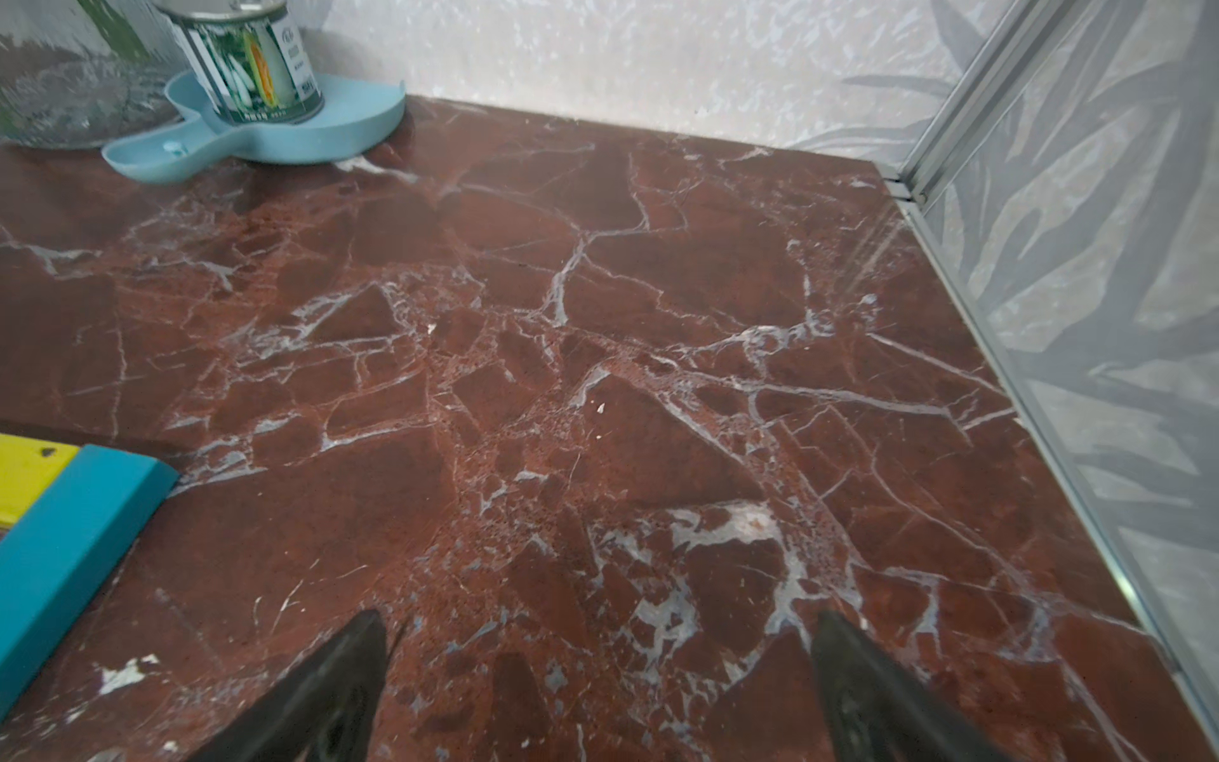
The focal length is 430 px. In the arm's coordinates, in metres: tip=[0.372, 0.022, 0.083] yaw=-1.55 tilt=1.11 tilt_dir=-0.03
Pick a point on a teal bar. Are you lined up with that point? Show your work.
Teal bar: at (86, 525)
Going straight down, the gripper lands at: (574, 667)
Gap right in the image ≈ -0.177 m
Gap up in the image ≈ 0.037 m
Image right, in the arm's axes = (cos(yaw), sin(yaw)) = (cos(-1.55), sin(-1.55)) = (0.021, -1.000)
Image up, in the arm's axes = (-sin(yaw), cos(yaw)) = (1.000, 0.021)
Move = gap right · image right + gap up · image up = -0.177 · (0.021, -1.000) + 0.037 · (1.000, 0.021) = (0.033, 0.178) m
Goal = tip + move = (0.372, 0.022) + (0.033, 0.178) = (0.405, 0.200) m
Length of the move = √(0.033² + 0.178²) = 0.181 m
Lined up (within 0.02 m)? 0.181 ≥ 0.02, so no
